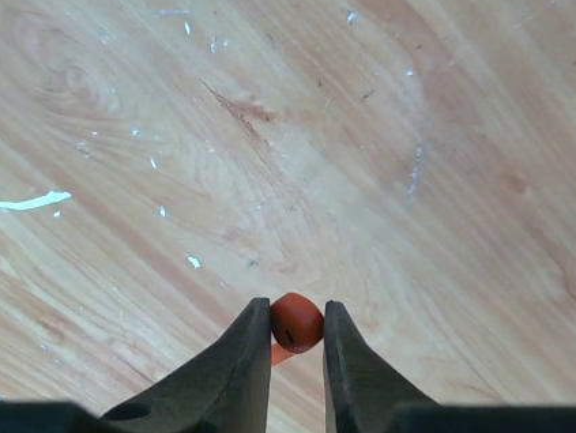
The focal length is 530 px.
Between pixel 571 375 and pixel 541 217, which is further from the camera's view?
pixel 571 375

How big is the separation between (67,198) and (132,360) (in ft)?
0.284

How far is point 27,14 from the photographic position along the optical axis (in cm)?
20.0

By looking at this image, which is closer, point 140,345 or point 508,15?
point 508,15

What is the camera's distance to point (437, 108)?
0.201m

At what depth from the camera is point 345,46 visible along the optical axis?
19.5 centimetres

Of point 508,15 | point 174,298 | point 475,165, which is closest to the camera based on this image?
point 508,15

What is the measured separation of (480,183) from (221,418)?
0.171m

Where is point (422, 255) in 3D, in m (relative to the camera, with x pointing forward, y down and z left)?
(0.227, 0.017, -0.059)

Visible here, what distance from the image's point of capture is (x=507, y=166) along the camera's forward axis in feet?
0.682

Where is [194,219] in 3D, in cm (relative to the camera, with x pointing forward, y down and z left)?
(22.8, 0.2, 3.9)

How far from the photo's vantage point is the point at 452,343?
24.4 cm

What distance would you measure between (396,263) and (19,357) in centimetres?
19.1

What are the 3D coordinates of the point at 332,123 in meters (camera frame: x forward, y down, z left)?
(0.207, -0.036, -0.018)

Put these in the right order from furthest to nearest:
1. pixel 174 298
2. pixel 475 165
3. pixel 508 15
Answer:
pixel 174 298 → pixel 475 165 → pixel 508 15

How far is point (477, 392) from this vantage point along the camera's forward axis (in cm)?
25.5

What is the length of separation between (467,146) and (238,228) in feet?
0.326

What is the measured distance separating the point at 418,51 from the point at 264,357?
0.433ft

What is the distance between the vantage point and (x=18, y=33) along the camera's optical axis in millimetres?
203

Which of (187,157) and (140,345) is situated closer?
(187,157)

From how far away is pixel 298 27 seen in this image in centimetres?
19.4

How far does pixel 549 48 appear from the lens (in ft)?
0.620

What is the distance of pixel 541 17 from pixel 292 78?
0.092m
